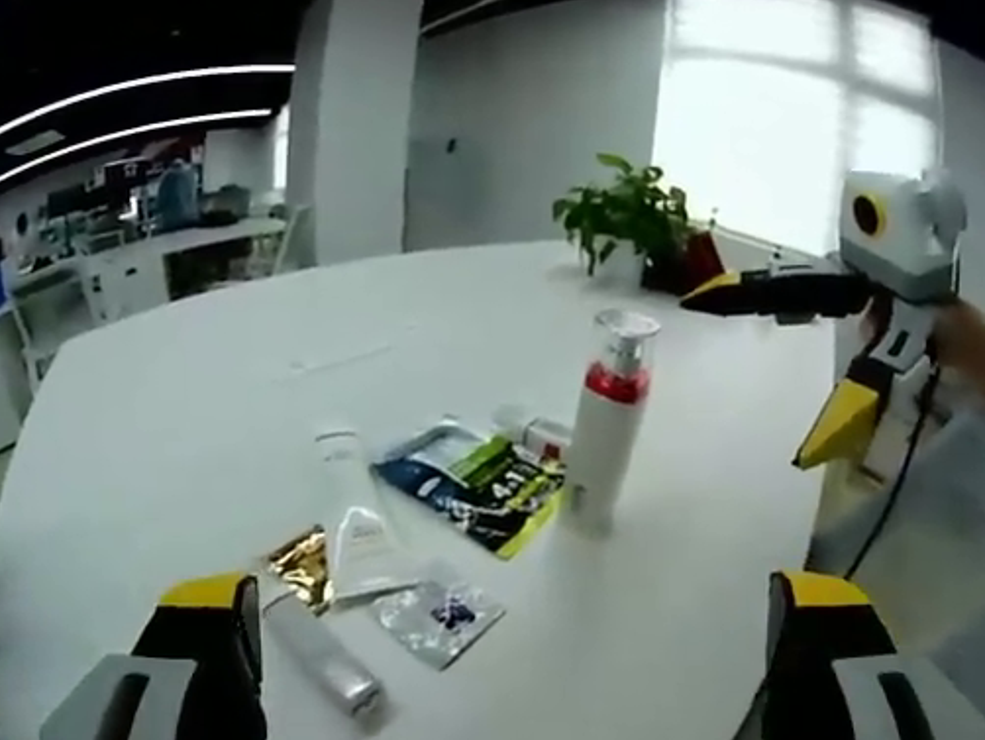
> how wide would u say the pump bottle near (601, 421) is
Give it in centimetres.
4.2 centimetres
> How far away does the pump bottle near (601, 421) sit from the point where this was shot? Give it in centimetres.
26.8 centimetres
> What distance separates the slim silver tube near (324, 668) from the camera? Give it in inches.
6.6 inches
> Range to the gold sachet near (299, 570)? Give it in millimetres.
243 millimetres
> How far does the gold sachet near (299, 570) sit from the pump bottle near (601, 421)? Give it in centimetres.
23.3 centimetres
